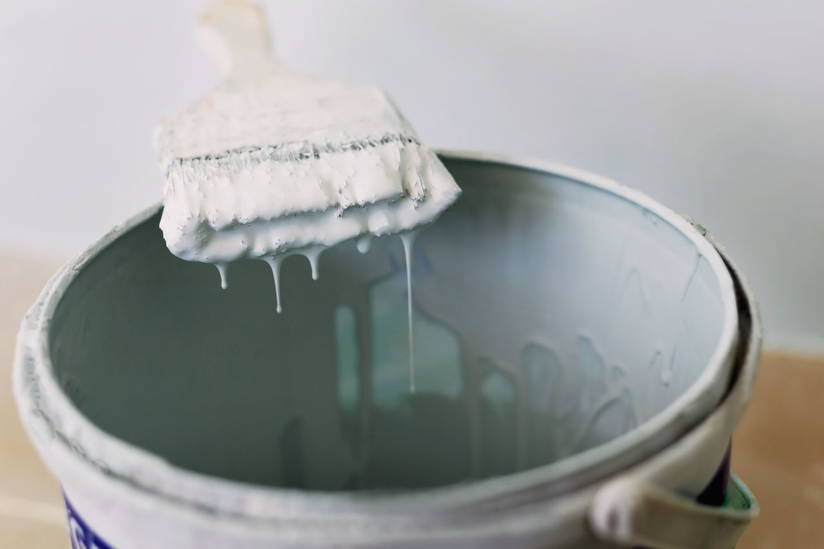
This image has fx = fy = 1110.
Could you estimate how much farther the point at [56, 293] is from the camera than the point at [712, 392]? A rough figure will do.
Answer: ~6 cm
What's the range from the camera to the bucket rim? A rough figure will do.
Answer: ~38 cm
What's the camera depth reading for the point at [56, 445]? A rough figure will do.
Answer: ~41 cm
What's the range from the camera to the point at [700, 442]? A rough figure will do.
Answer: ~41 cm
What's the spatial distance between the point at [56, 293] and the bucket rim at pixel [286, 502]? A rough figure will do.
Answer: ~17 cm
